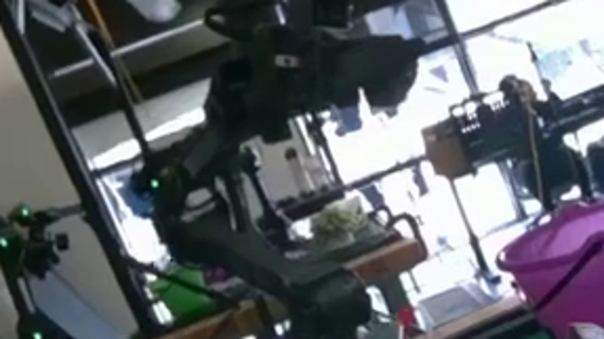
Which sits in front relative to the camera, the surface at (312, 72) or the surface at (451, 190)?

the surface at (312, 72)

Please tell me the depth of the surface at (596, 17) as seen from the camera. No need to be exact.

approx. 4.5 meters

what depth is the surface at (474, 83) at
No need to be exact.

approx. 4.6 meters

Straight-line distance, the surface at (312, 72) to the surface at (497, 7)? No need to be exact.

approx. 4.3 meters

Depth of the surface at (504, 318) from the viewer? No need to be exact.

approx. 0.8 meters

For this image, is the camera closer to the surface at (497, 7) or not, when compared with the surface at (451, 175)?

no

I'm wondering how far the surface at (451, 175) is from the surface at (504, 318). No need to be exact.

approx. 3.1 meters

